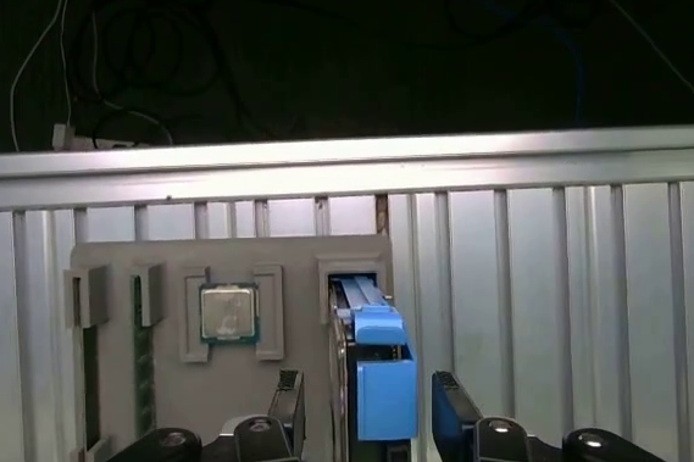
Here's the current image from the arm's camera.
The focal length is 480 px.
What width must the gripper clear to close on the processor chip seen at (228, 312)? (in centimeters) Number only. 3.6
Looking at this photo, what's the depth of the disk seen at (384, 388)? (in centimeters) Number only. 15.9
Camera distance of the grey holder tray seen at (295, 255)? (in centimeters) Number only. 30.7
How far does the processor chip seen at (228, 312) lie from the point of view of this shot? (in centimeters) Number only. 29.4
